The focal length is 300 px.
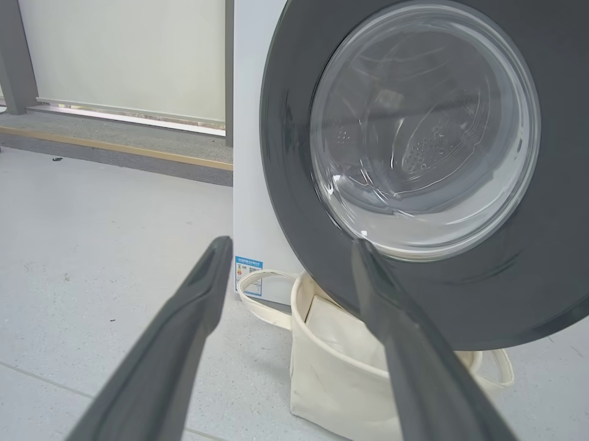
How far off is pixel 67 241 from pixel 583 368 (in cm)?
147.0

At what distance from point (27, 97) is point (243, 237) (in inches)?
79.15

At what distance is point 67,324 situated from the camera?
0.70 metres

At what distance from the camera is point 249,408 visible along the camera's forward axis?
21.88 inches

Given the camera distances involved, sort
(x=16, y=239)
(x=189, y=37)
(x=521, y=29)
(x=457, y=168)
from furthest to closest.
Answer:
1. (x=189, y=37)
2. (x=16, y=239)
3. (x=457, y=168)
4. (x=521, y=29)

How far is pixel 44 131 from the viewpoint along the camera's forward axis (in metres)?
1.53

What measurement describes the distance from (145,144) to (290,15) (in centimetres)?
129.2

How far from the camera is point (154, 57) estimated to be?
146.5cm

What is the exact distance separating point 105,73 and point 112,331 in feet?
4.90

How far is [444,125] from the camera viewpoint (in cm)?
47.9

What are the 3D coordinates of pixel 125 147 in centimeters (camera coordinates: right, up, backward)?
(-80.4, 34.6, -144.2)

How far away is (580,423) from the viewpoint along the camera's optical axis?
1.789 feet

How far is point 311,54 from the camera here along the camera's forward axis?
451 millimetres

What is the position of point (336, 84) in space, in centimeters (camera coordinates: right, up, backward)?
(6.9, 22.2, -48.7)

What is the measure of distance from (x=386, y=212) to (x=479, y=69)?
0.27 meters

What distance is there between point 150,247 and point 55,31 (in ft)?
4.90

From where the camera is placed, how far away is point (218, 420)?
0.54 m

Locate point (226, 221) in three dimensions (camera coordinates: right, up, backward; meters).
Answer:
(-0.256, -0.005, -1.162)

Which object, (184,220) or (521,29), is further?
(184,220)

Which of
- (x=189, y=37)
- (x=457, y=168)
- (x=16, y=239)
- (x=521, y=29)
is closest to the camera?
(x=521, y=29)

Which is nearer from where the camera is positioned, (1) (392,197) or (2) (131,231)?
(1) (392,197)

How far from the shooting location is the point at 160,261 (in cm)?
92.1

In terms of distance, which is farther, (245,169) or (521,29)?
(245,169)
